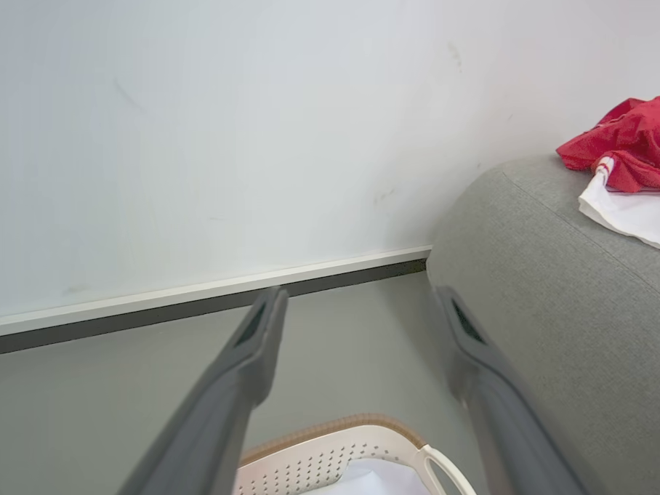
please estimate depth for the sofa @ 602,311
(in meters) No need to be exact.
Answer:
0.35
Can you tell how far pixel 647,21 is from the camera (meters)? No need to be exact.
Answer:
0.59
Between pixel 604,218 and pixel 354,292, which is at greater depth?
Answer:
pixel 354,292
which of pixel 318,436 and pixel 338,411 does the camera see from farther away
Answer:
pixel 338,411
